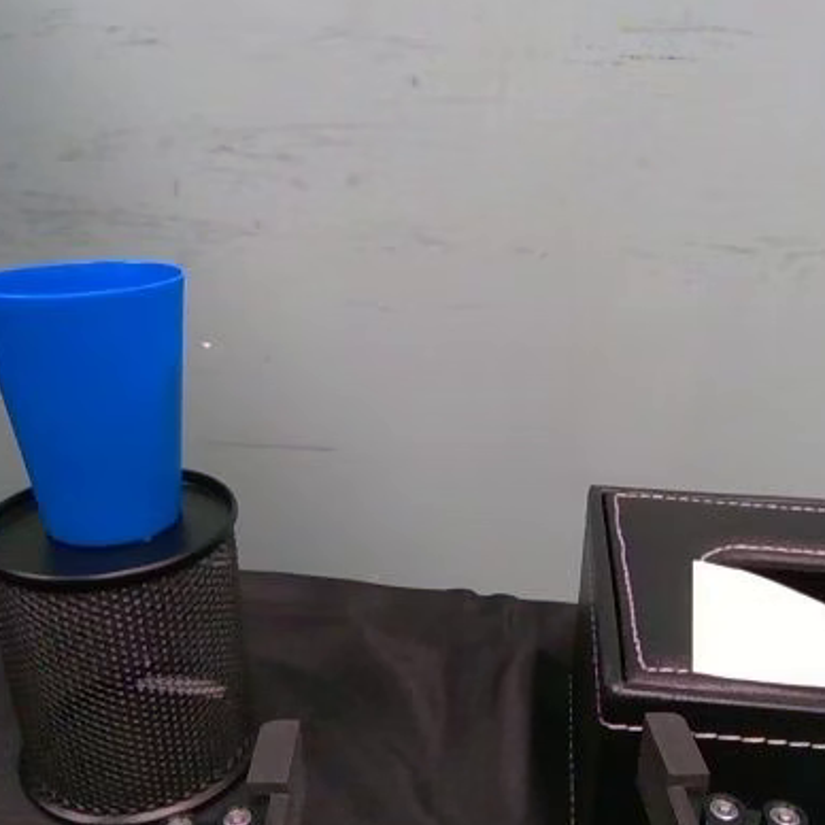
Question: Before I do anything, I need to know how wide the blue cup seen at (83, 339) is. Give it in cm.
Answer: 4.9 centimetres

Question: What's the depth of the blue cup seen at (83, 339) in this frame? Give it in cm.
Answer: 22.9 centimetres

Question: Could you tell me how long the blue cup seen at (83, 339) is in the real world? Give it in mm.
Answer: 93 millimetres

